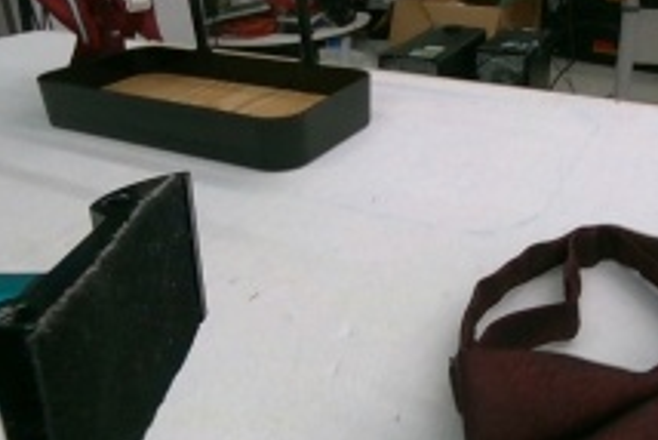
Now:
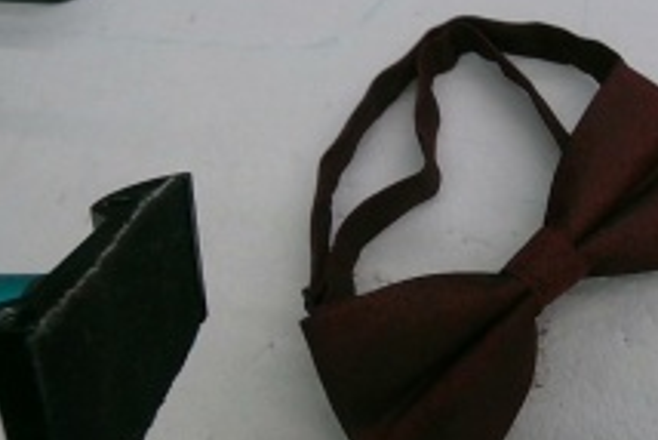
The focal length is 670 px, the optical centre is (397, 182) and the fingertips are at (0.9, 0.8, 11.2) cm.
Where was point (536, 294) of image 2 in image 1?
out of view
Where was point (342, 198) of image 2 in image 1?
[493, 313]
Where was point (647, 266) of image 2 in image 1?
out of view
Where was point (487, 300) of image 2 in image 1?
[633, 380]
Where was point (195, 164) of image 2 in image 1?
[356, 285]
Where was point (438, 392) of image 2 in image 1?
out of view
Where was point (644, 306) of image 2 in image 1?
out of view
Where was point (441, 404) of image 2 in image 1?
out of view
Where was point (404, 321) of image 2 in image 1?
[552, 377]
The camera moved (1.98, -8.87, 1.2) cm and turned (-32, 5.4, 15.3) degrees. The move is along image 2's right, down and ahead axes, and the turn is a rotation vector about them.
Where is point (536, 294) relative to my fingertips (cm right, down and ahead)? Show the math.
In image 1: out of view, so can't triangulate
Depth ~ 15.8 cm
Right of the camera = (x - centre x) * depth / focal length = (536 - 397) * 15.8 / 670 = 3.3 cm
Down from the camera = (y - centre y) * depth / focal length = (294 - 182) * 15.8 / 670 = 2.6 cm
Offset = (right, down, depth) - fingertips = (3.3, 2.6, 15.8) - (0.9, 0.8, 11.2) = (2.4, 1.8, 4.6) cm
Between the fingers? no
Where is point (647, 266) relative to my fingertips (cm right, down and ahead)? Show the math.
In image 1: out of view, so can't triangulate
Depth ~ 17.2 cm
Right of the camera = (x - centre x) * depth / focal length = (647 - 397) * 17.2 / 670 = 6.4 cm
Down from the camera = (y - centre y) * depth / focal length = (266 - 182) * 17.2 / 670 = 2.2 cm
Offset = (right, down, depth) - fingertips = (6.4, 2.2, 17.2) - (0.9, 0.8, 11.2) = (5.5, 1.4, 6.0) cm
Between the fingers? no
